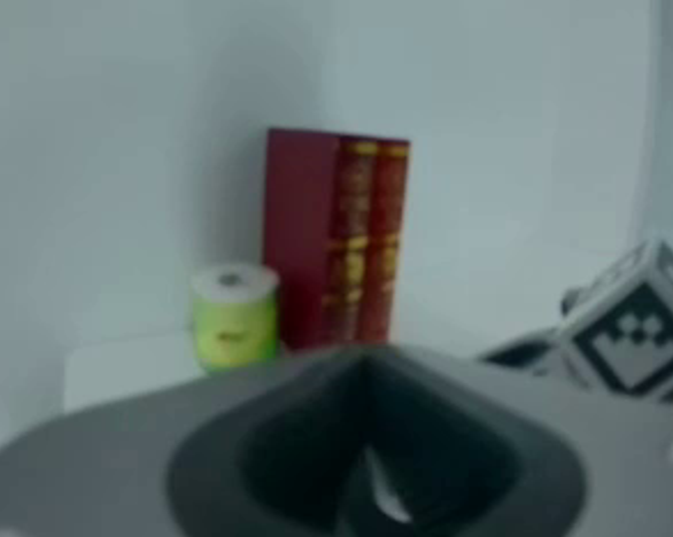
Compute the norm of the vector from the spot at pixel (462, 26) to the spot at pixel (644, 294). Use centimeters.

62.6

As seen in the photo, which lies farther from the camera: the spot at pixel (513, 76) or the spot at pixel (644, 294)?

spot at pixel (513, 76)

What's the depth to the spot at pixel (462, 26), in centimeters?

53.0

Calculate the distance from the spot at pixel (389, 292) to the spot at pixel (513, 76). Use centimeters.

64.4

